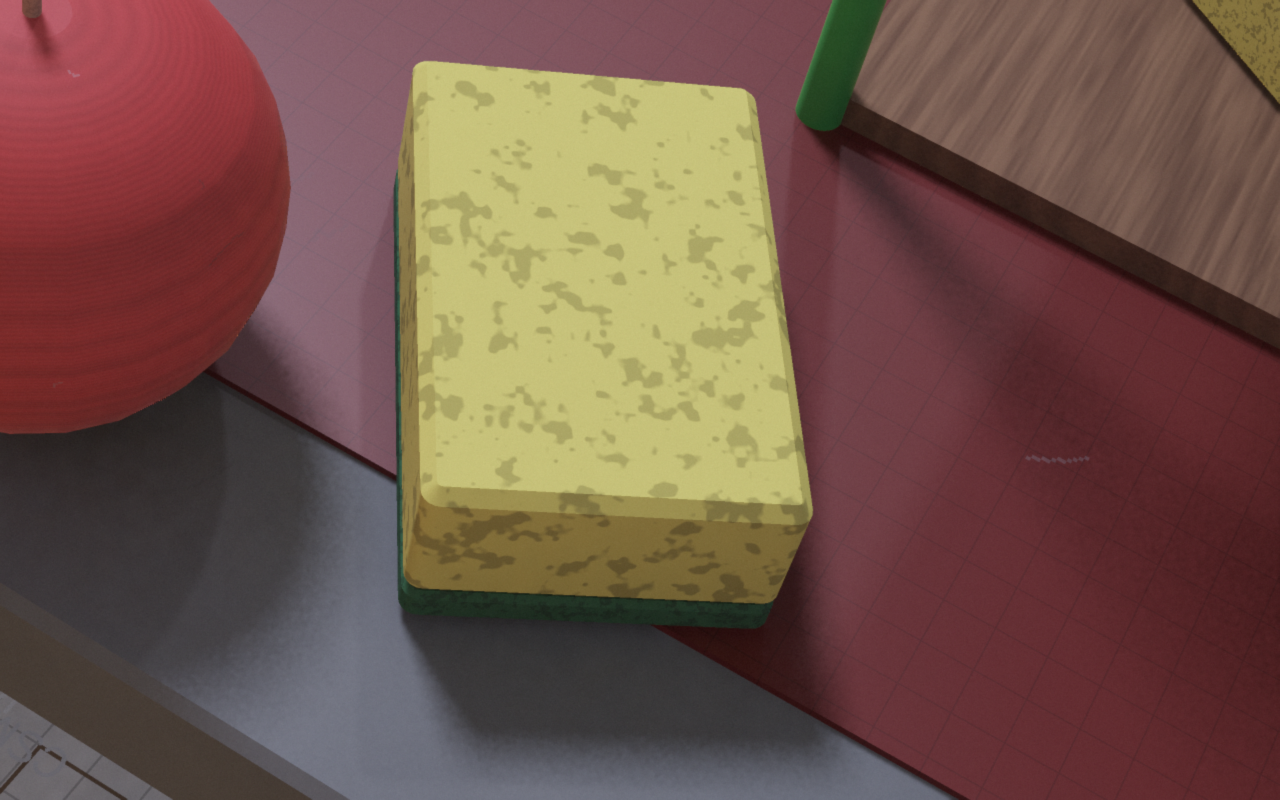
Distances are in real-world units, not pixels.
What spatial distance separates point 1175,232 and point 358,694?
6.70 inches

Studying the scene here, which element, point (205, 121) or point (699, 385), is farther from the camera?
point (699, 385)

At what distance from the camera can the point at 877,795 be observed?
33.9cm

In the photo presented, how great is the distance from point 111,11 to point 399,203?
0.244ft

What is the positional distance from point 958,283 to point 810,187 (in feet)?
0.102

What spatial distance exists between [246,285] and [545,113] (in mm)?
63

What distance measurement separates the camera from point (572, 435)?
0.328 metres

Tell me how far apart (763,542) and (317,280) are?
0.091 metres

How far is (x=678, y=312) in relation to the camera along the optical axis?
345 millimetres

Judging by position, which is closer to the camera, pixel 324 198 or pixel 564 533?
pixel 564 533

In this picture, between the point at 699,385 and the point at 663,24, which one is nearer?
the point at 699,385

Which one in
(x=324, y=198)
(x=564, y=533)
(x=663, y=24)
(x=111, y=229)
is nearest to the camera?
(x=111, y=229)

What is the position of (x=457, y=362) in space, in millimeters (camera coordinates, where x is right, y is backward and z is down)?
(-26, -331, -5)

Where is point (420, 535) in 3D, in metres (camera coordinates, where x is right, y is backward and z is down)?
(-0.030, -0.325, 0.019)

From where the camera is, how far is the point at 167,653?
0.331 m

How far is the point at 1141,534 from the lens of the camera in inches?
14.81

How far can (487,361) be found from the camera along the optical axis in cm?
33.3

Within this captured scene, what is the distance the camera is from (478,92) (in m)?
0.365

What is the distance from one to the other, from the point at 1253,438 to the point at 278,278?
16.4 cm

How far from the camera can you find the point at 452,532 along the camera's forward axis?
32.4 cm

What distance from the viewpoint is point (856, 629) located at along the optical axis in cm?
35.4

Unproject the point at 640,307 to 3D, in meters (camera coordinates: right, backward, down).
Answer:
(0.000, -0.344, -0.014)

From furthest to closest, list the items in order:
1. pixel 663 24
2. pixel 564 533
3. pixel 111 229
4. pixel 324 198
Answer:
pixel 663 24 → pixel 324 198 → pixel 564 533 → pixel 111 229
